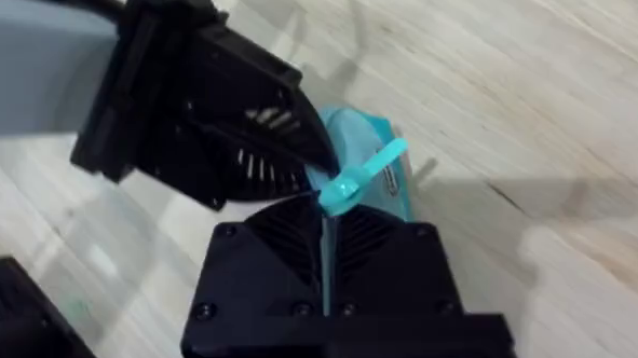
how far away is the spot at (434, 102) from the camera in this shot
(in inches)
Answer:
It's about 13 inches away.
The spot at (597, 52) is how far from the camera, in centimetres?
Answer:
30 centimetres or so.
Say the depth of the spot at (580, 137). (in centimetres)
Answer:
The depth is 30 centimetres.
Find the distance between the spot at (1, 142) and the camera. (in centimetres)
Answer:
About 46 centimetres.
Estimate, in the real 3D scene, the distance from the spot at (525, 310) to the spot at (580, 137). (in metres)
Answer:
approx 0.14 metres
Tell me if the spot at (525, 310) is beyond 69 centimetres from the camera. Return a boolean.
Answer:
False
